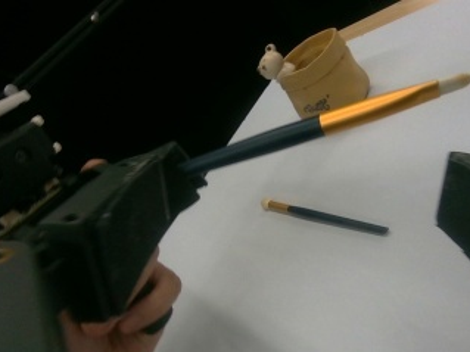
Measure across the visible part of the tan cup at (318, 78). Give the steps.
Actual size ~ 7.3 cm
Edges: (289, 96), (352, 58)
Size in the image = sqrt((352 - 289)**2 + (96 - 58)**2) = 74 px
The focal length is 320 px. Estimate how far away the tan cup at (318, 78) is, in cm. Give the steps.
Distance from the camera = focal length * actual size / size in the image = 320 * 7.3 / 74 = 31.6 cm
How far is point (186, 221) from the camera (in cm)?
46.3
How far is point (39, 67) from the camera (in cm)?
87.3
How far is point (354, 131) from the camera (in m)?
0.323
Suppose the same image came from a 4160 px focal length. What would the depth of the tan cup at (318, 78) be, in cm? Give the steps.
Distance from the camera = focal length * actual size / size in the image = 4160 * 7.3 / 74 = 410.4 cm
